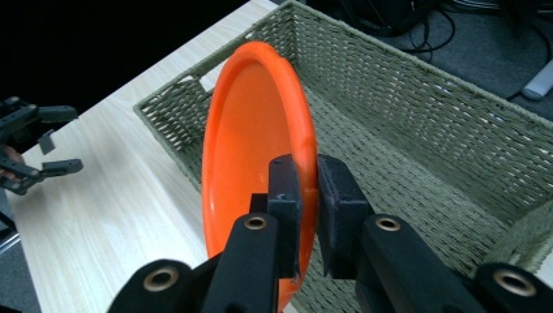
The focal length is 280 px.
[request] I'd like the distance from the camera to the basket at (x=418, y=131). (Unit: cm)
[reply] 36.8cm.
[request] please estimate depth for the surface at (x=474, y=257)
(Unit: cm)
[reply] 30.3cm.
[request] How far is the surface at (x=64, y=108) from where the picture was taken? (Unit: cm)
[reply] 39.6cm.
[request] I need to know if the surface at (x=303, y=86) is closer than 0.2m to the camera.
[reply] No.
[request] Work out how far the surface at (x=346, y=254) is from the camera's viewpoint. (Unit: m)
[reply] 0.077m.
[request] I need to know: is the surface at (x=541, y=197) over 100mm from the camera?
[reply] Yes.
